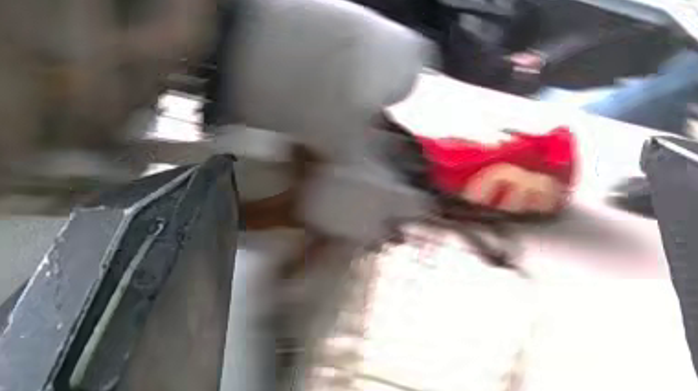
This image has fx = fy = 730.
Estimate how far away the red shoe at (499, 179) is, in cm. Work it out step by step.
Real size ≈ 4.7 cm
Edge pixels: (497, 143), (502, 211)
Apparent size = √((502 − 497)² + (211 − 143)²) = 68 px
Distance from the camera = focal length × real size / apparent size = 730 × 4.7 / 68 = 50.5 cm
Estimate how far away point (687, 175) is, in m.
0.090
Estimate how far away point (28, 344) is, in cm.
6.1
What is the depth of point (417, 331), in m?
0.406
